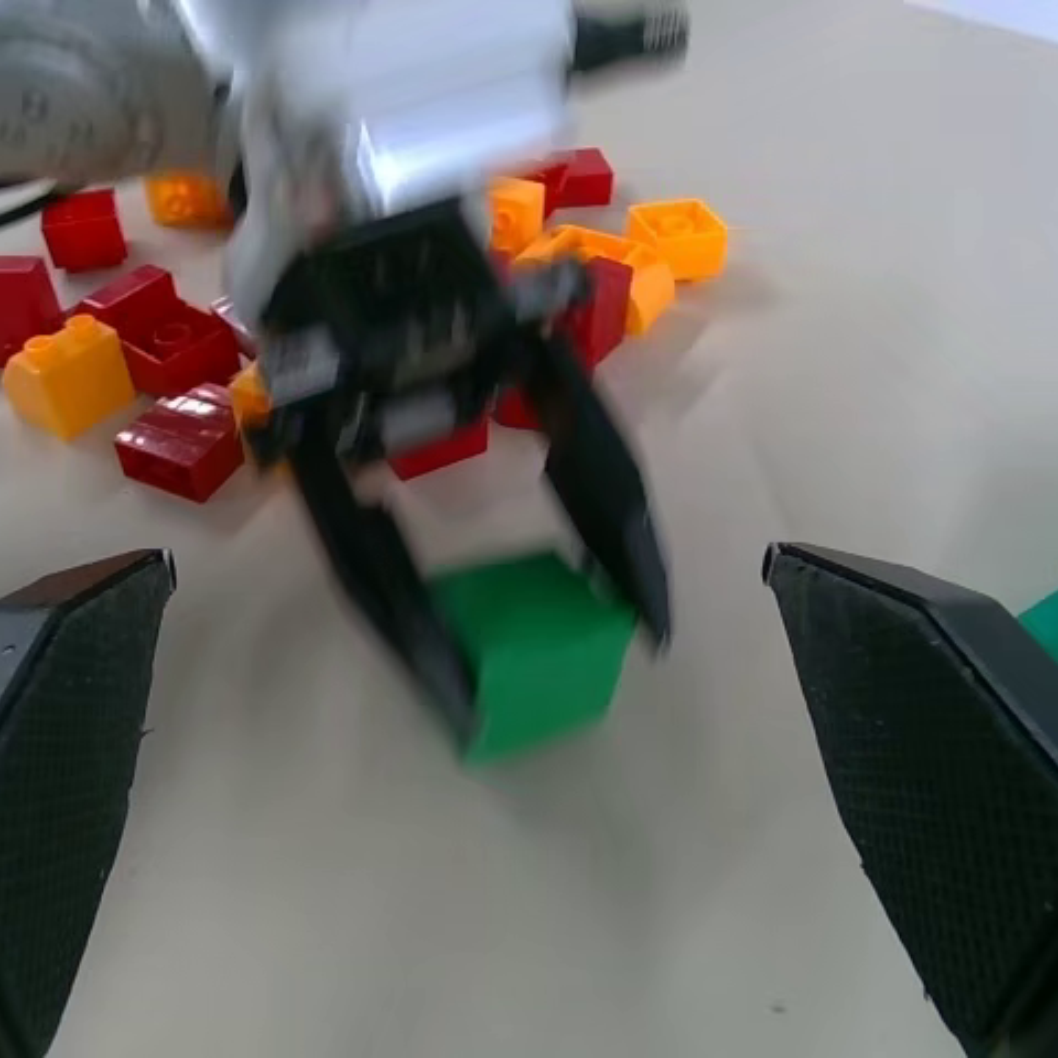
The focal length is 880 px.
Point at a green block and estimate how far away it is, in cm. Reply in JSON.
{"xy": [545, 640], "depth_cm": 17.6}
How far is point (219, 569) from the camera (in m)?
0.239
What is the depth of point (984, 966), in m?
0.066
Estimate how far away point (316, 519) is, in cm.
18.1
